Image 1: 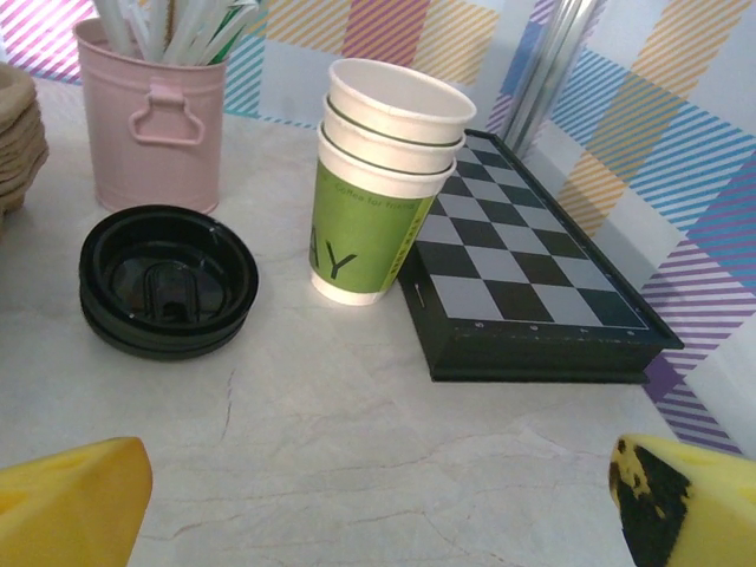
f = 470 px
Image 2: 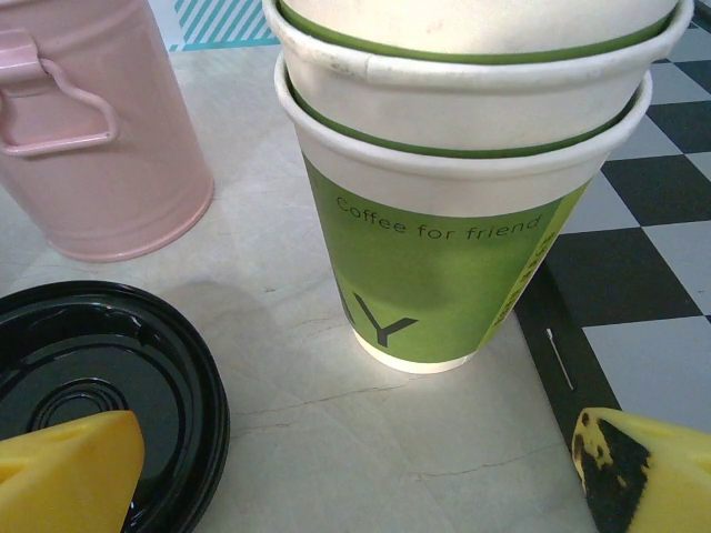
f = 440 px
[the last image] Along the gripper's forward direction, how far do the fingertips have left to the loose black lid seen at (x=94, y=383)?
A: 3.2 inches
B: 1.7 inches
B
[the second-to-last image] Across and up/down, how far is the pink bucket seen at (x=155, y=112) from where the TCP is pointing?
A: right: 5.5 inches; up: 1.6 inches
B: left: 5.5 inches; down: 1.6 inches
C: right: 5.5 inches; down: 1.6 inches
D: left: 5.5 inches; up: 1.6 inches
D
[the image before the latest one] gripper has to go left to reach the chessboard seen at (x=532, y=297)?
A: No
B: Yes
A
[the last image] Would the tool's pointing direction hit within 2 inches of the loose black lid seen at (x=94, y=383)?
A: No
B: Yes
A
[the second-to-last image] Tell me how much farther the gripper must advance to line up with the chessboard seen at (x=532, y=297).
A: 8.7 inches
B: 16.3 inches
A
